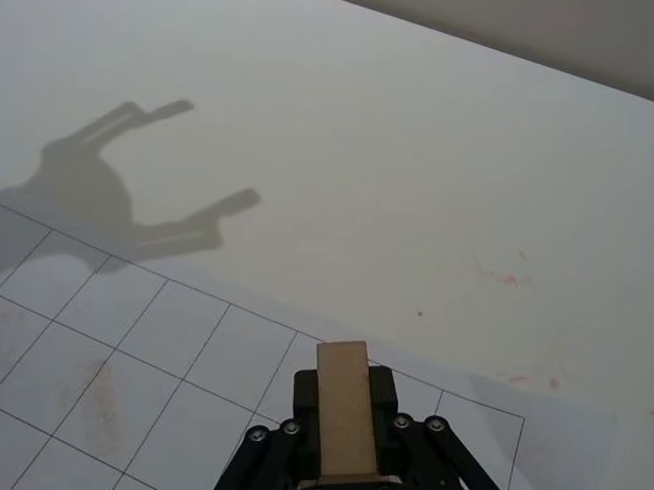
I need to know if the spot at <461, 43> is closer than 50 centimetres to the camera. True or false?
true
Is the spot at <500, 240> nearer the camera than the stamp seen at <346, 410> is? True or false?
false
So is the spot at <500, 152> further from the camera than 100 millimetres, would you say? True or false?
true
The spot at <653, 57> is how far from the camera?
The camera is 29.8 centimetres from the spot at <653, 57>.
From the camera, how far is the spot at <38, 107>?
Maybe 29.2 centimetres.
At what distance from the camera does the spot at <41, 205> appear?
Its depth is about 25.2 centimetres.
